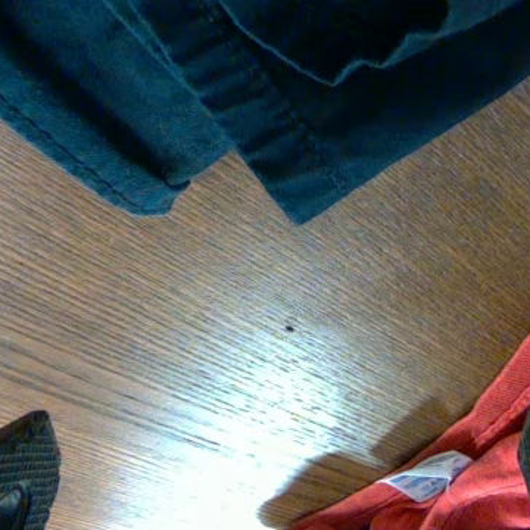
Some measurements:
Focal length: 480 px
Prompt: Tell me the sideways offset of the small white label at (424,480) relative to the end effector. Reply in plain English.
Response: Something like 5.7 cm to the right.

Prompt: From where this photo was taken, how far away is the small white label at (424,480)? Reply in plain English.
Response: Looks like 20.3 cm.

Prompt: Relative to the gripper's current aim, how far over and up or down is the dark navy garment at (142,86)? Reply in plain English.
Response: Jog 2.8 cm to the left and 6.3 cm up.

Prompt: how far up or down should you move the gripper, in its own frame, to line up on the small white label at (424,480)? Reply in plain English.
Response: The TCP, moving up or down in the end effector's frame to center on the small white label at (424,480), needs to go 10.0 cm down.

